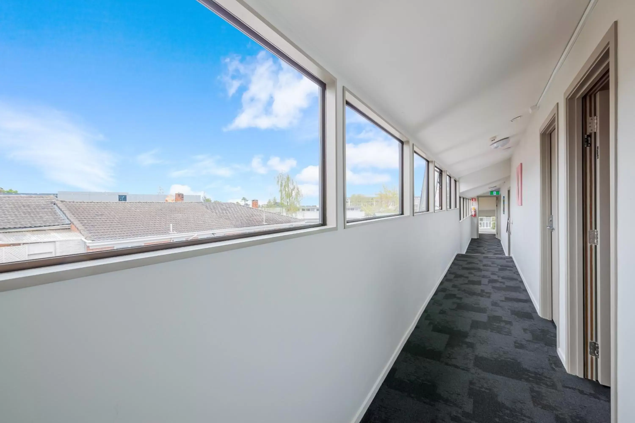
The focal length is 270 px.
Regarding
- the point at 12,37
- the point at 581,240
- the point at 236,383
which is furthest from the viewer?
the point at 581,240

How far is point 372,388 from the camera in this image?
2.07 meters

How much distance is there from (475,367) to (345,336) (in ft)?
4.87

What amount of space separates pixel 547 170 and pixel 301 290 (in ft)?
11.4

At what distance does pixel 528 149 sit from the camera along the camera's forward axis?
425 cm

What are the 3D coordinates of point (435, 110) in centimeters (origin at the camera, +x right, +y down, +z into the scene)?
(112, -97, 259)

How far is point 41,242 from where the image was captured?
65cm

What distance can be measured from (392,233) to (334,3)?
6.10 feet

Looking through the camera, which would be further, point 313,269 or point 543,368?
point 543,368

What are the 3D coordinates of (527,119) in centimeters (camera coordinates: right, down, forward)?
(305, -133, 395)

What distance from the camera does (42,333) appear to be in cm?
57

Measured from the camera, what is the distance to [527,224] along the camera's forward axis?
4.48m

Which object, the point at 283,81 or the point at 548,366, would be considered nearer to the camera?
the point at 283,81

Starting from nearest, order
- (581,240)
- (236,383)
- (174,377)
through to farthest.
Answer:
(174,377), (236,383), (581,240)

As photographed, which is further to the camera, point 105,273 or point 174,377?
point 174,377

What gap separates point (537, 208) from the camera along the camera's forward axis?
11.5ft

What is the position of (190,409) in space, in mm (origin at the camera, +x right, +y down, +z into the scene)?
(-398, 619, 850)

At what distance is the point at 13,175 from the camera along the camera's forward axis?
2.05ft

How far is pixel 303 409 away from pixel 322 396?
0.56 ft

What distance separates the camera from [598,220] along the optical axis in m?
1.92

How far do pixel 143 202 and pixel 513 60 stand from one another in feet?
8.60

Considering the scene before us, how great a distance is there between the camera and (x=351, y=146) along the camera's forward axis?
2033 millimetres

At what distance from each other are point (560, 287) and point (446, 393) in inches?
56.1
